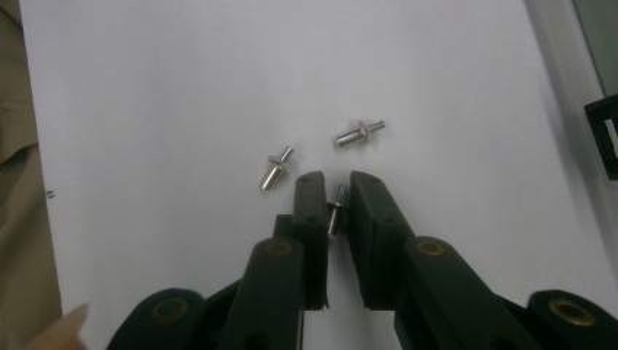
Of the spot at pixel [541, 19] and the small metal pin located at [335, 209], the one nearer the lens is the small metal pin located at [335, 209].
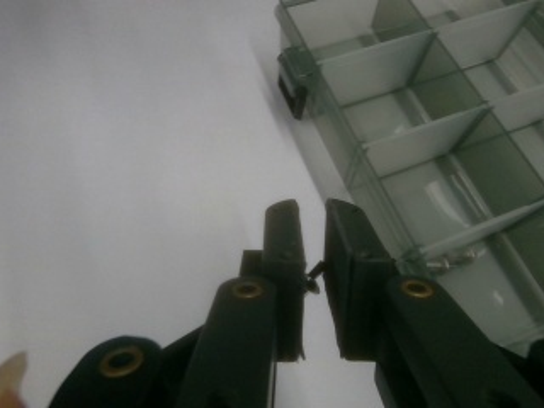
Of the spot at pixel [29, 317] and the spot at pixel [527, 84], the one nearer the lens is the spot at pixel [29, 317].
